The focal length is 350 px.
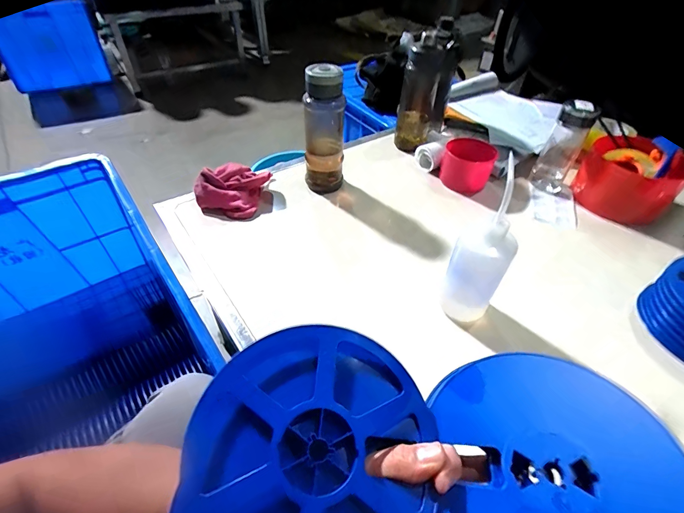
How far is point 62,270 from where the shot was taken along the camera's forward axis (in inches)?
35.46

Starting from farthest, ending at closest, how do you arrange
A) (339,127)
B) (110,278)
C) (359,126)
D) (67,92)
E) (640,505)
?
(67,92) → (359,126) → (110,278) → (339,127) → (640,505)

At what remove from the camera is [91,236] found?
2.859ft

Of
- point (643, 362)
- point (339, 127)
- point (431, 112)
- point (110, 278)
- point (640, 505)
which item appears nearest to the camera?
point (640, 505)

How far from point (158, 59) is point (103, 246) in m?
1.625

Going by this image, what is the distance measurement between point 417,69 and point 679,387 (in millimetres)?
698

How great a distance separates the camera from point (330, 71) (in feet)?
1.898

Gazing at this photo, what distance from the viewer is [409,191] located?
0.831 metres

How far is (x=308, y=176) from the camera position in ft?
2.336

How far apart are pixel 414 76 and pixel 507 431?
72.3 centimetres

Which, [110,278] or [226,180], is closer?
[226,180]

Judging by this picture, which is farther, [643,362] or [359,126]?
[359,126]

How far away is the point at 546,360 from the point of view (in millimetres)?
293

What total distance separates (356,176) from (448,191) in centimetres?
21.2

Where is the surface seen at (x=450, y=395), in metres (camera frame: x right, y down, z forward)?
(0.087, 0.112, 0.282)

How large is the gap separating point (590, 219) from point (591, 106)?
0.691 ft

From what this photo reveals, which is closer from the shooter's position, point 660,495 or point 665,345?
point 660,495

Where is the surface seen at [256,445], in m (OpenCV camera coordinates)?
(-0.057, 0.127, 0.237)

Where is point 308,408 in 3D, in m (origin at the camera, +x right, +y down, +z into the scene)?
(-0.024, 0.107, 0.250)

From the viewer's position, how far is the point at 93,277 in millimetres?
964

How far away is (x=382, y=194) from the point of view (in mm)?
852

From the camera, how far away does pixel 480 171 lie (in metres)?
0.735

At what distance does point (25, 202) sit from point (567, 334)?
40.26 inches
